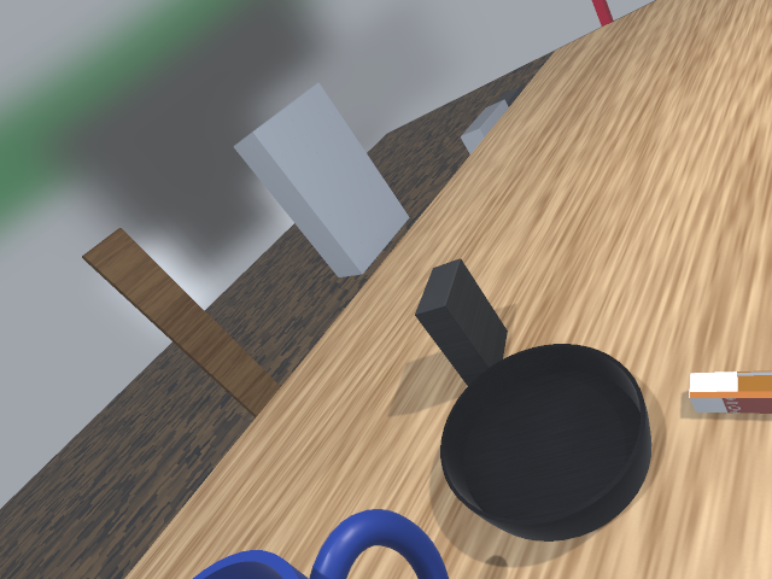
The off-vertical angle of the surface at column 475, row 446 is 90°.
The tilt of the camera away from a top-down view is 66°.
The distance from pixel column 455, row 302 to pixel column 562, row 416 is 72 millimeters.
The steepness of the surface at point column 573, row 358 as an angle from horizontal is 80°.
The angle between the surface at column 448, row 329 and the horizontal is 90°.
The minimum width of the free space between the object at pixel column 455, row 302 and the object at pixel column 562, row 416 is 7 millimeters.
